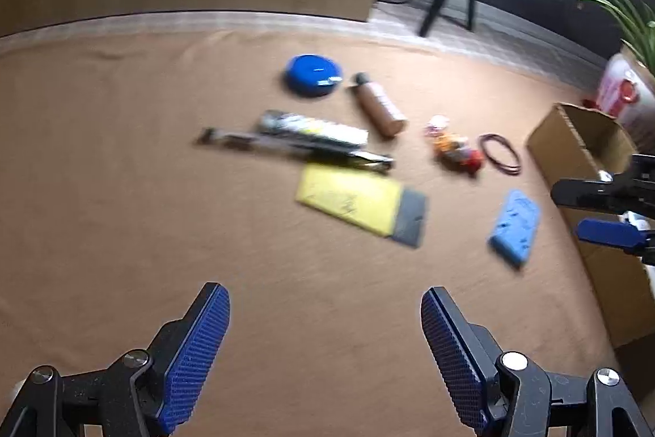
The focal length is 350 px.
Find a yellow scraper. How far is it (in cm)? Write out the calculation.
Pixel: (358, 204)
Edges: (300, 176), (423, 221)
Apparent span = √((423 - 300)² + (221 - 176)²) = 131 px
Real span ≈ 9.7 cm
Depth = focal length · real span / apparent span = 350 · 9.7 / 131 = 25.9 cm
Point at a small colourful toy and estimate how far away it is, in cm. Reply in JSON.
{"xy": [455, 147], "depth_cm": 28.9}
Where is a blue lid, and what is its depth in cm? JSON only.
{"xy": [313, 75], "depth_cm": 30.5}
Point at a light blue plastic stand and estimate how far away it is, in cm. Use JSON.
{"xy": [515, 226], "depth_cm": 26.8}
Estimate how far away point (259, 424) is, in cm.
15.6
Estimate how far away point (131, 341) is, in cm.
16.3
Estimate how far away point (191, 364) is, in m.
0.08
